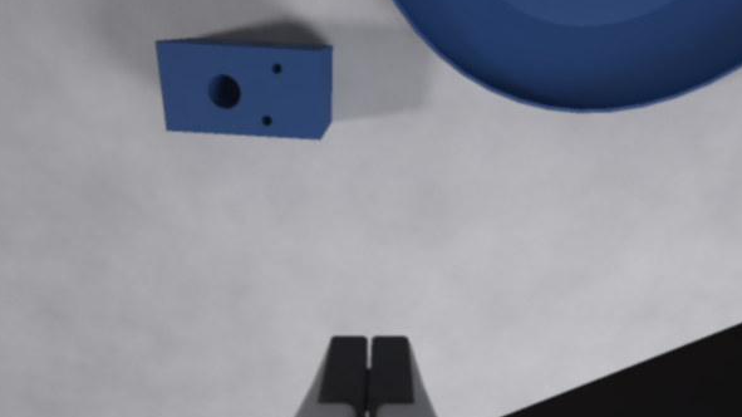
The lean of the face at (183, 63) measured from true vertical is 90 deg.
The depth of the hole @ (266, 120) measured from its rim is 9 mm.
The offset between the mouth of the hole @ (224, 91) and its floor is 27 mm.
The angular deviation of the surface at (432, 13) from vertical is 60 deg.
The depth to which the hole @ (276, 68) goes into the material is 6 mm.
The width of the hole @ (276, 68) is 5 mm.
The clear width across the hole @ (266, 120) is 5 mm.
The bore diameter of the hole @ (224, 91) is 16 mm.
